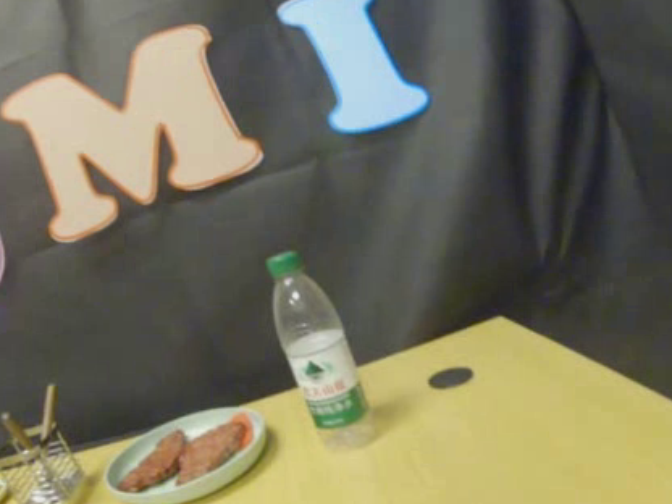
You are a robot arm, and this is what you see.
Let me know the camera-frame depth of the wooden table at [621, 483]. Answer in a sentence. The z-distance from the camera to the wooden table at [621, 483] is 30.9 centimetres.
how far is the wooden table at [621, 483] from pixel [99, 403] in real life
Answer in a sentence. Measured in 3D, the distance from pixel [99, 403] to the wooden table at [621, 483] is 82.3 centimetres.
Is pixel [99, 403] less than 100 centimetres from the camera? yes
